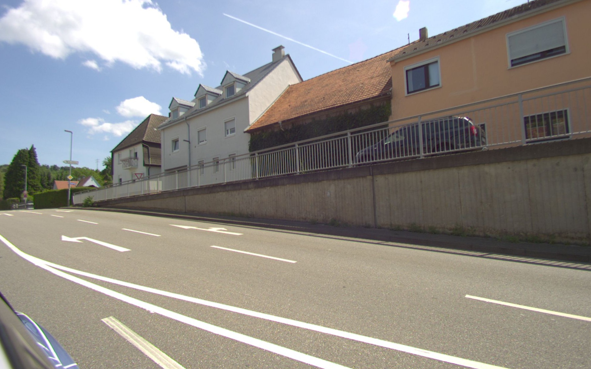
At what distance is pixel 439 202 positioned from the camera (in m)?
8.80

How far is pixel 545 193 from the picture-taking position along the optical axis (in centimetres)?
729

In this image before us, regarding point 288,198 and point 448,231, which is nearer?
point 448,231

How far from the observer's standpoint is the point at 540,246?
6824 mm

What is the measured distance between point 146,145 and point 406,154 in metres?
32.3

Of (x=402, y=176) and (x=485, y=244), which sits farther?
(x=402, y=176)

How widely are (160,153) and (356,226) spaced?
3162 cm

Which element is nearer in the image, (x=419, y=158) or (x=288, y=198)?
(x=419, y=158)

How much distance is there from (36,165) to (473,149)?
8808 centimetres

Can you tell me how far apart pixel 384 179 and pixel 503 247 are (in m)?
3.77

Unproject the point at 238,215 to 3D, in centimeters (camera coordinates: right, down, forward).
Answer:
(-270, 141, 1469)

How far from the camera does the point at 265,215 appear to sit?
43.9ft

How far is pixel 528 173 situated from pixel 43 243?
13293 millimetres

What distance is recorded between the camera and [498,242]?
287 inches

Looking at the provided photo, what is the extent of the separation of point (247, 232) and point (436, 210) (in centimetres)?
592

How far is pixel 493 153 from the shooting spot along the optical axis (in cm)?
785

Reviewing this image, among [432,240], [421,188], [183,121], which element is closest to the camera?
[432,240]

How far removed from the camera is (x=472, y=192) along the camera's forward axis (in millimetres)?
8266

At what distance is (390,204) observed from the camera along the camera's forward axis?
9745mm

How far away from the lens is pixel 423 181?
29.8 feet

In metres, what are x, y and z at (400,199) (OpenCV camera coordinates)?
(3.21, 0.44, 9.53)

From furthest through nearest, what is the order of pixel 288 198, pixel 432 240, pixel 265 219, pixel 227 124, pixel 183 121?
1. pixel 183 121
2. pixel 227 124
3. pixel 265 219
4. pixel 288 198
5. pixel 432 240

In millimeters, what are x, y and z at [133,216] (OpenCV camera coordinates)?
(-9779, 1883, 18657)
